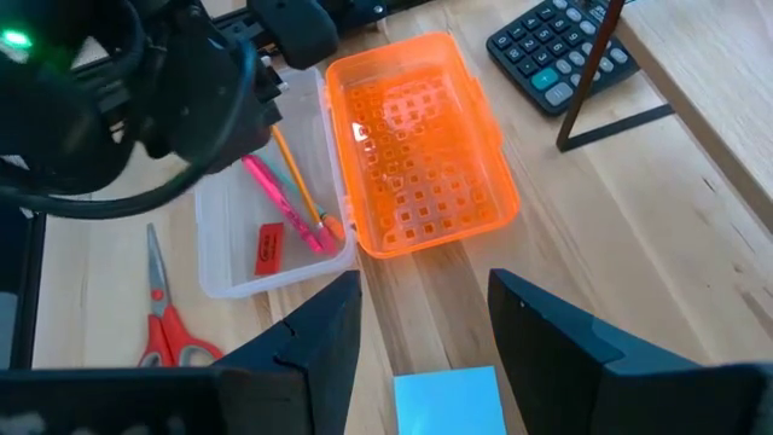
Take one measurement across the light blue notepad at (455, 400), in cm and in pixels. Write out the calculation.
True span ≈ 7.8 cm
Edge pixels: (394, 400), (500, 400)
Apparent span = 500 − 394 = 106 px
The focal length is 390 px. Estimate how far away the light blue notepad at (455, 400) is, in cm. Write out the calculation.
Depth = focal length × true span / apparent span = 390 × 7.8 / 106 = 28.7 cm
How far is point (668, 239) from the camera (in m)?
0.310
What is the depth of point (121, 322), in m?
0.352
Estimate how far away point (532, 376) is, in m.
0.080
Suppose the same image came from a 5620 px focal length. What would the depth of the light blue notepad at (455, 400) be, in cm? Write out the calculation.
Depth = focal length × true span / apparent span = 5620 × 7.8 / 106 = 413.5 cm
